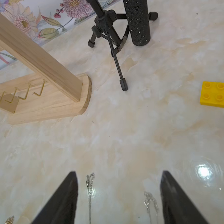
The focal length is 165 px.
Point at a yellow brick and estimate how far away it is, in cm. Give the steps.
Location: (214, 94)
Endpoints: (212, 106), (215, 82)
Apparent size = sqrt((215 - 212)^2 + (106 - 82)^2) = 24 px
Real size ≈ 3.4 cm
Depth = focal length * real size / apparent size = 165 * 3.4 / 24 = 23.4 cm
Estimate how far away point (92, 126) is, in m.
0.313
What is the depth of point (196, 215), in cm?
6.4
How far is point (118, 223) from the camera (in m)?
0.224
